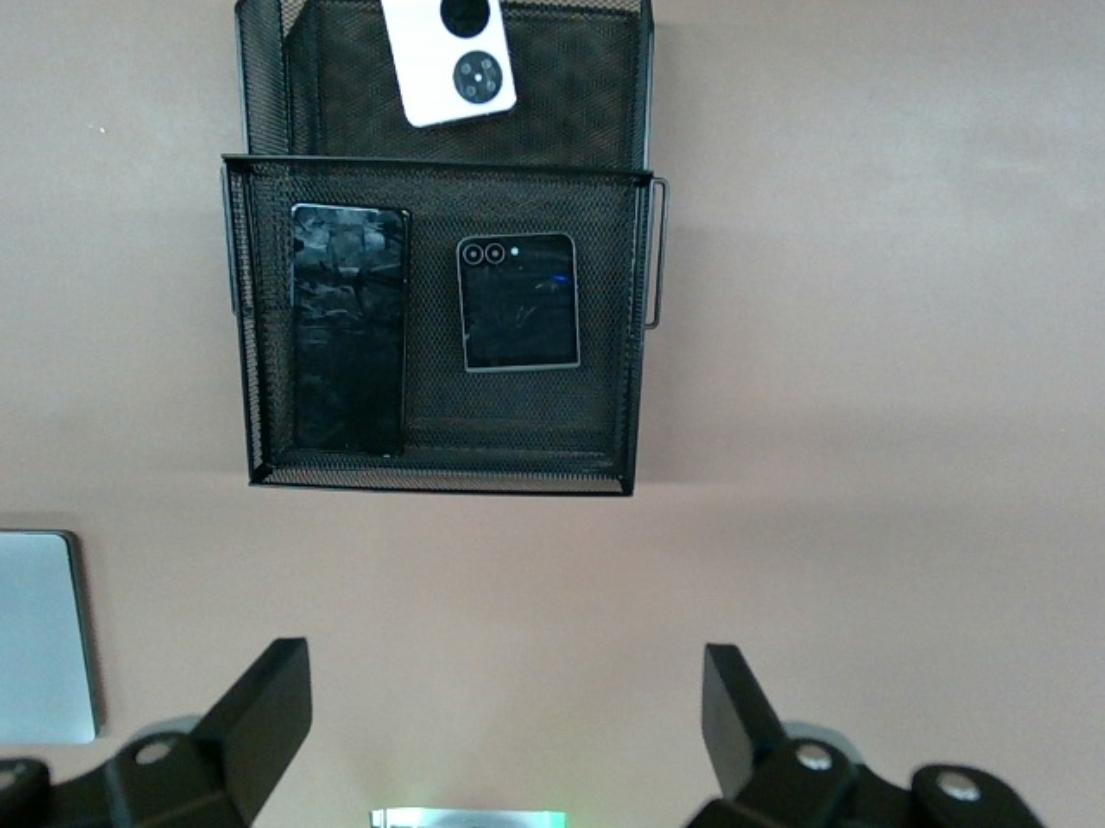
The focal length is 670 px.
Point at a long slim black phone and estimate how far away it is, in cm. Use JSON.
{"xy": [351, 254], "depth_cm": 40.6}
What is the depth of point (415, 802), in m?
0.66
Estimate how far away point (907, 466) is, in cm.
58.6
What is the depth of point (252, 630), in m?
0.61
